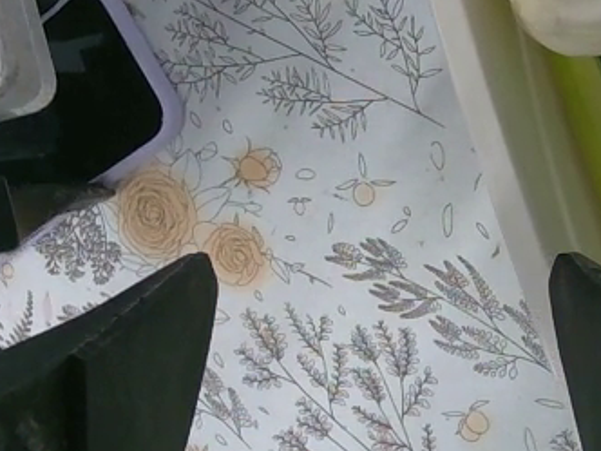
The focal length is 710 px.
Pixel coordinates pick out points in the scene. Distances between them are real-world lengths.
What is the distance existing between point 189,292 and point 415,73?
15.5 centimetres

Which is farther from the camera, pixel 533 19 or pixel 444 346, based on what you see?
pixel 444 346

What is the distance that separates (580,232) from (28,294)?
0.263 meters

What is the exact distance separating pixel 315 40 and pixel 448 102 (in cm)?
5.8

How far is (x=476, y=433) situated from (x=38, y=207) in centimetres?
18.4

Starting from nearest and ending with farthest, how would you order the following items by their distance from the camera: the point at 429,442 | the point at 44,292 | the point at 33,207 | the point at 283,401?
the point at 33,207
the point at 429,442
the point at 283,401
the point at 44,292

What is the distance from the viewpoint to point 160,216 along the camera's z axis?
320 mm

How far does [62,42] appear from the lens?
0.308 m

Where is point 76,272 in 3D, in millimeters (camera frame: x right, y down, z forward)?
(-102, 21, 344)

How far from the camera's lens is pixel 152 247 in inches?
12.76

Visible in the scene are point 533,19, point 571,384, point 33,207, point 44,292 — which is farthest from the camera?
point 44,292

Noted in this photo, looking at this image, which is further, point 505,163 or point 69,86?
point 69,86

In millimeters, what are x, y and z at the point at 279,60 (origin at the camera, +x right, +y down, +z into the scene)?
(-8, -66, 284)

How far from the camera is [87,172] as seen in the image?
0.316 metres

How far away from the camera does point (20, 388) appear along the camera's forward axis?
84 millimetres

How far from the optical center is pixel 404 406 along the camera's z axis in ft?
0.943

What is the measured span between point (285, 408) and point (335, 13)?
0.543ft

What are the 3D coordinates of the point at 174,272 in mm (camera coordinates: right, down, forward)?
(-22, 8, 133)

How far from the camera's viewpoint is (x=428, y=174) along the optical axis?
26.6 centimetres

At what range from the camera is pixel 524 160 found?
0.178 m

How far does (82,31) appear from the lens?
0.305m

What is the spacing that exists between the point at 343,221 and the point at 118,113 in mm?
106

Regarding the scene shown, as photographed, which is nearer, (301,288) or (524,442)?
(524,442)
